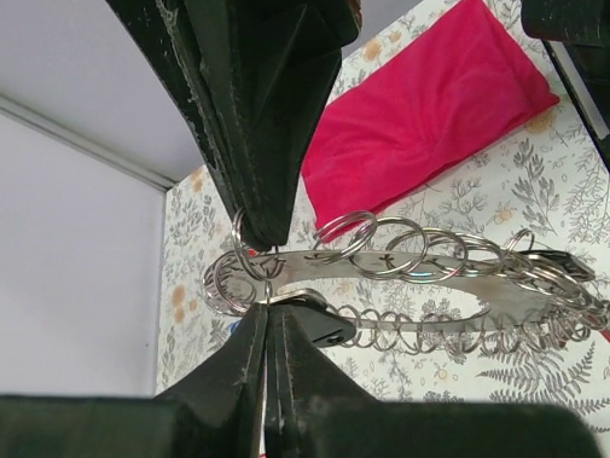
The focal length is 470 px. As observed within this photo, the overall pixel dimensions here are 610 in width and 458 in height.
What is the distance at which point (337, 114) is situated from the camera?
680 millimetres

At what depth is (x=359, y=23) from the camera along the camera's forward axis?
0.174m

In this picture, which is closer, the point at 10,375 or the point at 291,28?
the point at 291,28

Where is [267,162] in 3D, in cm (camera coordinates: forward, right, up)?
(14.5, -1.2, 2.0)

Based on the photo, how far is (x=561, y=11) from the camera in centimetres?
38.8

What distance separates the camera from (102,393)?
2.400 ft

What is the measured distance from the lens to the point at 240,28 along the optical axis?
0.147 meters

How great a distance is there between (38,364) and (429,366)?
0.567 metres

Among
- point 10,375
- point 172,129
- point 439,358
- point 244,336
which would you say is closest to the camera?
point 244,336

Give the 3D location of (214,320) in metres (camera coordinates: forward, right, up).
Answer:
(0.735, -0.145, -0.146)

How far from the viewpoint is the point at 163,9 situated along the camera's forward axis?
13.2 cm

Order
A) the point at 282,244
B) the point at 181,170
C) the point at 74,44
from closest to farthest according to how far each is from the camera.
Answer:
the point at 282,244 < the point at 74,44 < the point at 181,170

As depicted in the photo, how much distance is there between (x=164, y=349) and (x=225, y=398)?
0.782 metres

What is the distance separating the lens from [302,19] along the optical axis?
159 millimetres

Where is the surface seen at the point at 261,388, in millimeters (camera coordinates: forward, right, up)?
(84, -8, -29)

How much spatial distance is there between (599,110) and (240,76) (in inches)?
17.67

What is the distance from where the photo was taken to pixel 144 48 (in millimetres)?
138

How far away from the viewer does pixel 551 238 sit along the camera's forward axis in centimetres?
45.4

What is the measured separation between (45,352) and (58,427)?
0.780 meters

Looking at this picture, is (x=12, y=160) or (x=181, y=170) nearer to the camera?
(x=12, y=160)

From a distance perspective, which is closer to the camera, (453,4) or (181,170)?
(453,4)

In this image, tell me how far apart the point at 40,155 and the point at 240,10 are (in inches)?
32.15

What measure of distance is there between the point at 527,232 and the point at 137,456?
0.485 m
